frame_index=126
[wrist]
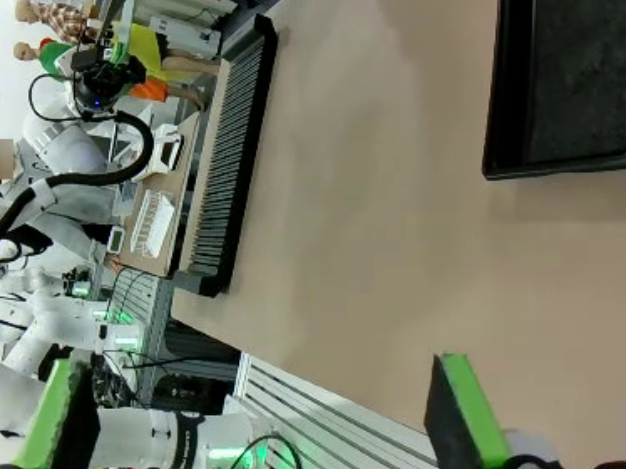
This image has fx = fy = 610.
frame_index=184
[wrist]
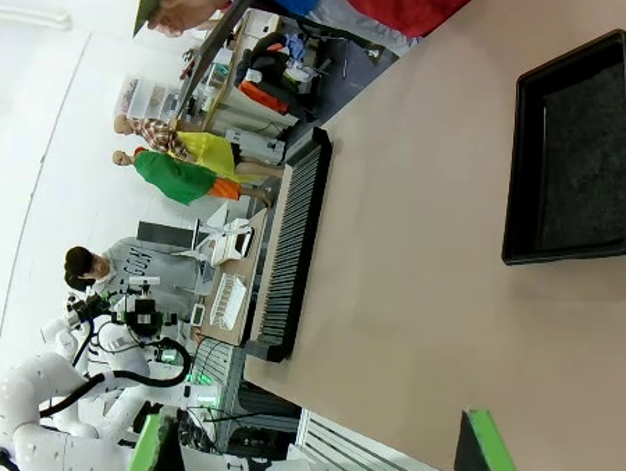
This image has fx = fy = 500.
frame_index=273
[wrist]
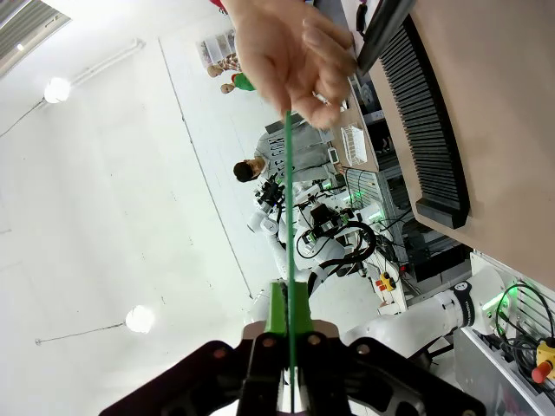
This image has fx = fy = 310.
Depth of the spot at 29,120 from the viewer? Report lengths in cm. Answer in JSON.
{"value_cm": 429}
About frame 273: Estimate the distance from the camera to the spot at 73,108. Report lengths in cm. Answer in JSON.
{"value_cm": 451}
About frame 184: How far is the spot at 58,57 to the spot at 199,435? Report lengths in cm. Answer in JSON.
{"value_cm": 491}
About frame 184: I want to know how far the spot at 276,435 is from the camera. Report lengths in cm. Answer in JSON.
{"value_cm": 231}
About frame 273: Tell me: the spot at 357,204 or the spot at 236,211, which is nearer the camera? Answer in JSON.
{"value": "spot at 357,204"}
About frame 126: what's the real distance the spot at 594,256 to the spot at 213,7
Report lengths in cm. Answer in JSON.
{"value_cm": 514}
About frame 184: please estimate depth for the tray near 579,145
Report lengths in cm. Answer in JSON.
{"value_cm": 39}
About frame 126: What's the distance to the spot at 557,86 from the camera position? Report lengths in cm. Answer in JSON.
{"value_cm": 40}
